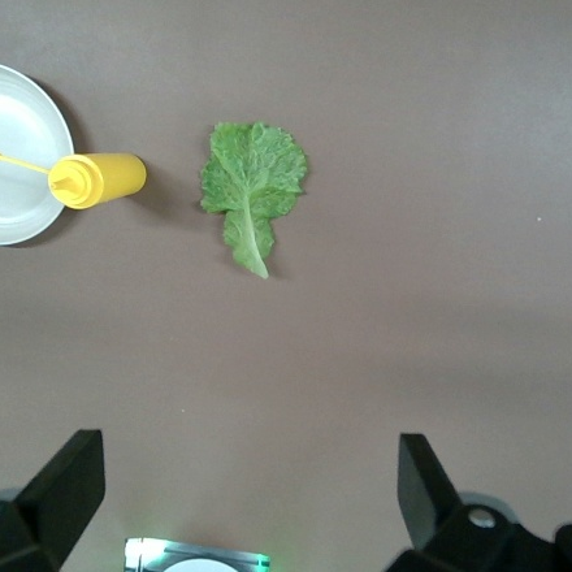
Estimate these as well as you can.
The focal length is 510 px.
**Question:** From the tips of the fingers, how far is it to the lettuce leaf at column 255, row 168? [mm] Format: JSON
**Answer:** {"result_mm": 431}

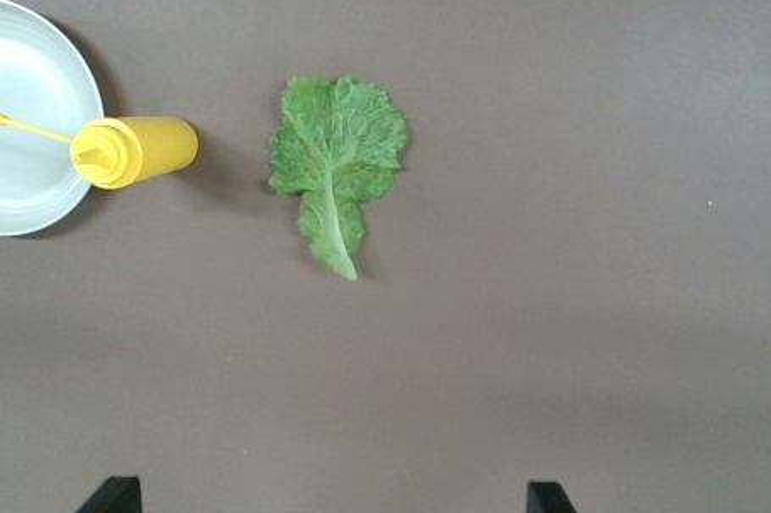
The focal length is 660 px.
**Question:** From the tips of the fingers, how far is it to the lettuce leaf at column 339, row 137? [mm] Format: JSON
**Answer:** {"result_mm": 430}

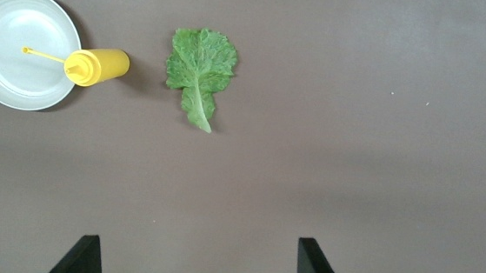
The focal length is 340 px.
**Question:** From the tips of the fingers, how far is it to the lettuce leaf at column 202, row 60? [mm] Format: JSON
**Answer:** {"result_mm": 430}

